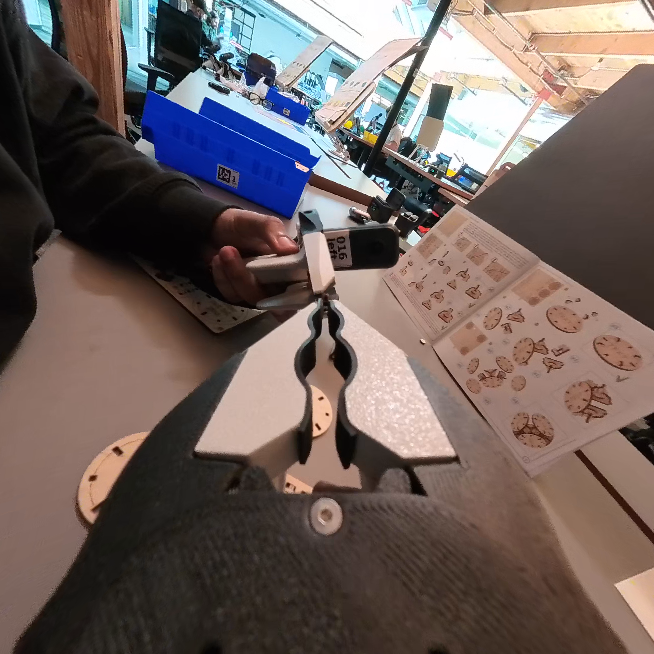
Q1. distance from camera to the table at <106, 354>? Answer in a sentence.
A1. Relative to the camera, the table at <106, 354> sits at a depth of 8.1 in.

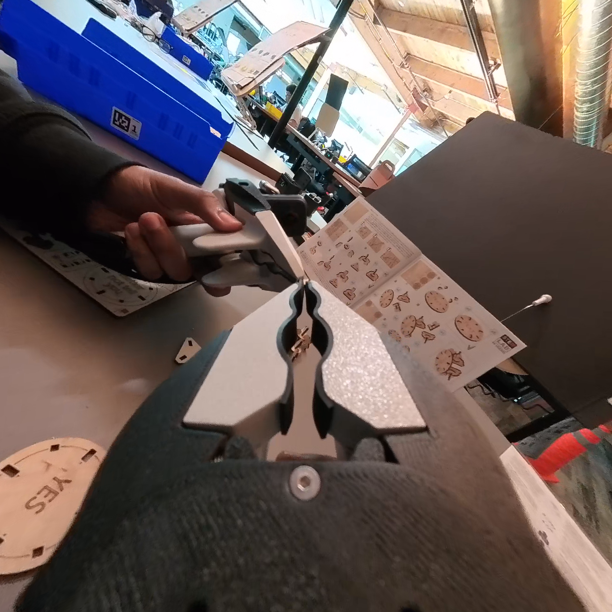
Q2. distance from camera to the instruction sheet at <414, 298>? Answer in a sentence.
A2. Relative to the camera, the instruction sheet at <414, 298> sits at a depth of 15.1 in.

